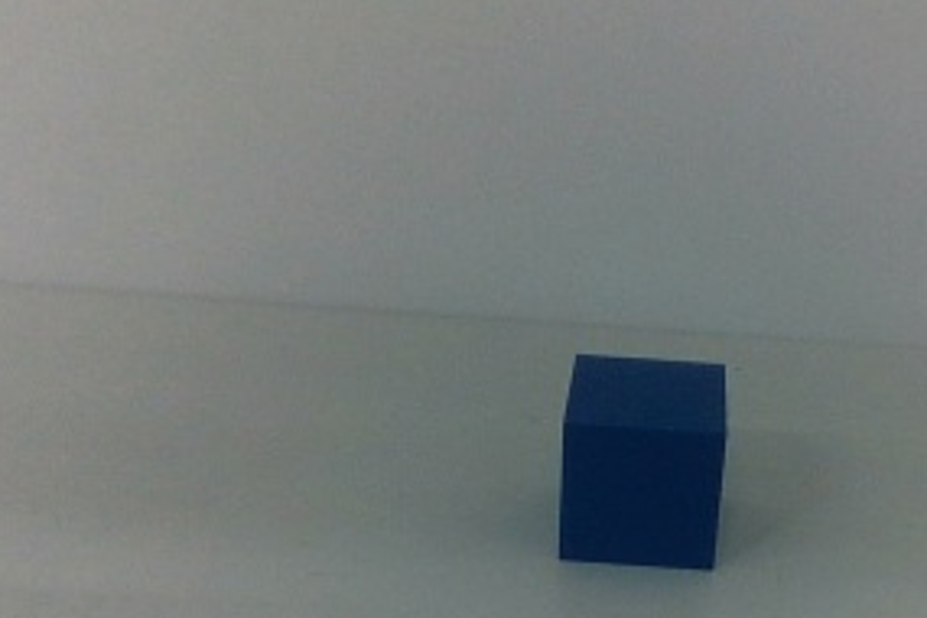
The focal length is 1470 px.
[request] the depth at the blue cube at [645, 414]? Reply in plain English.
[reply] Around 18.0 inches.
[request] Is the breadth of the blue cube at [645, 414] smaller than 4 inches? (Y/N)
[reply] Y
